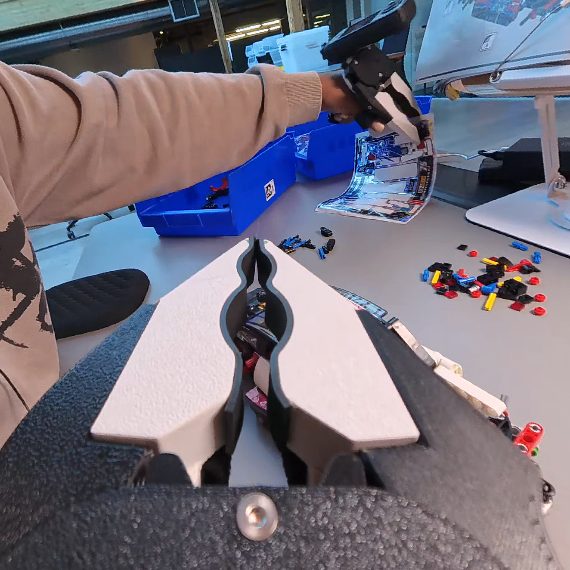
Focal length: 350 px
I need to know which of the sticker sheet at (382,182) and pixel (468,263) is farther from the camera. The sticker sheet at (382,182) is the more distant one.
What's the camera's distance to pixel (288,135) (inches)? Looks like 26.7 in.
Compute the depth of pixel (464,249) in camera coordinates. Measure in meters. About 0.412 m from the camera.
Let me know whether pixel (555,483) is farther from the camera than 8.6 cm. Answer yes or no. yes
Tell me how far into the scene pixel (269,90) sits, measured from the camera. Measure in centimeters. The depth is 48.0 cm.
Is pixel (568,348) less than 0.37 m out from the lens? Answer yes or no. yes
